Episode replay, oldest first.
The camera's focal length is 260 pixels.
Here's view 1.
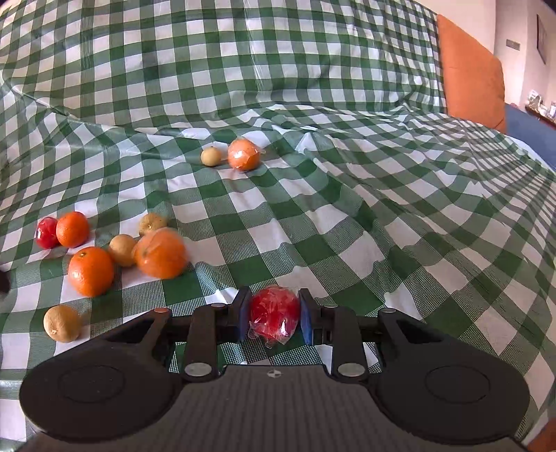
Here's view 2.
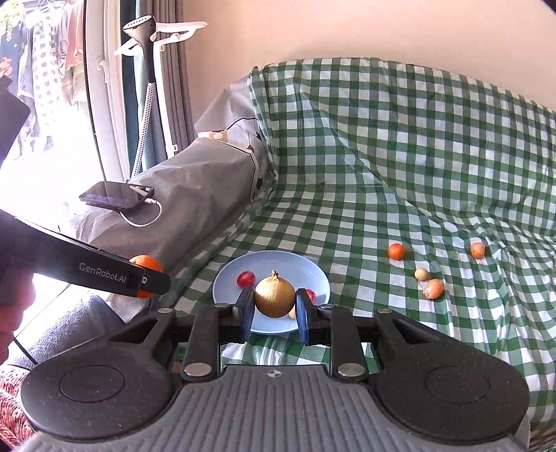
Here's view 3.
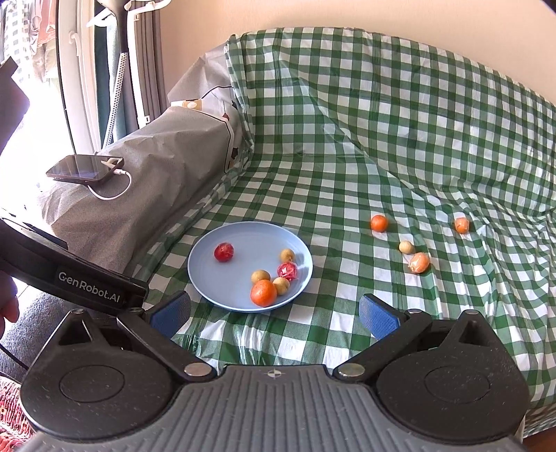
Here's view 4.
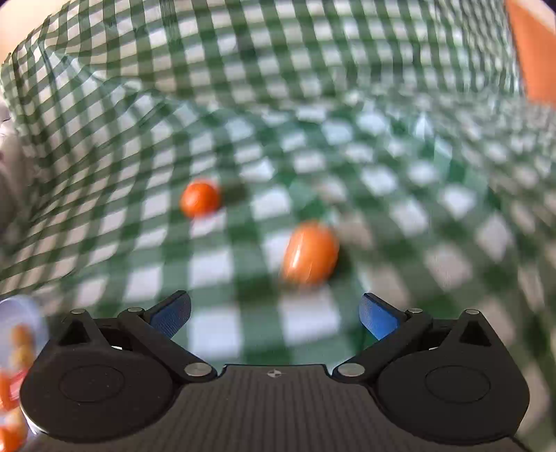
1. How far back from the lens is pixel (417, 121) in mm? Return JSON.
{"value_mm": 278}
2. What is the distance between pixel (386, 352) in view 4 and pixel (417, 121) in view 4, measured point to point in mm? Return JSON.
{"value_mm": 317}
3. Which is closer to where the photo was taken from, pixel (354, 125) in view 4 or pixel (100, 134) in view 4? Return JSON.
{"value": "pixel (354, 125) in view 4"}
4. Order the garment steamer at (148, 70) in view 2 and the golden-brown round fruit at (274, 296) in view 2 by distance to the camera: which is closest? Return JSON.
{"value": "golden-brown round fruit"}
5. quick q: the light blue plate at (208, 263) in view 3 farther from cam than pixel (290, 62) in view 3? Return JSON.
{"value": false}
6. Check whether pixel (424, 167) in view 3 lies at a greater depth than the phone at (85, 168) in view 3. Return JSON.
{"value": true}
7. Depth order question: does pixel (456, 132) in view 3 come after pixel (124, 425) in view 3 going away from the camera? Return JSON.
{"value": true}
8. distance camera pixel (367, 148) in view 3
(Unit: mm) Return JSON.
{"value_mm": 644}
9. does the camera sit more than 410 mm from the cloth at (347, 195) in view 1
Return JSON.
{"value": false}
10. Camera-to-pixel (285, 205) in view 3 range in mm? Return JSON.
{"value_mm": 575}
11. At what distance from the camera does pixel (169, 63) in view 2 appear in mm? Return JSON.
{"value_mm": 806}
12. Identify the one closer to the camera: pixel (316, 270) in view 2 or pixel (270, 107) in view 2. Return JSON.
{"value": "pixel (316, 270) in view 2"}
